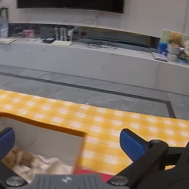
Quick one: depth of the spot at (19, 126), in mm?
It's 364 mm away.
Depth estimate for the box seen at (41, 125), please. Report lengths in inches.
Around 13.9 in.
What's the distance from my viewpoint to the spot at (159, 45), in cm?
Maybe 169.7 cm.
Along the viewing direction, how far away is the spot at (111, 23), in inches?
Maybe 66.8 in.
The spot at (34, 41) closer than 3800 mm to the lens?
yep
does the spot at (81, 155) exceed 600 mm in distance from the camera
nope
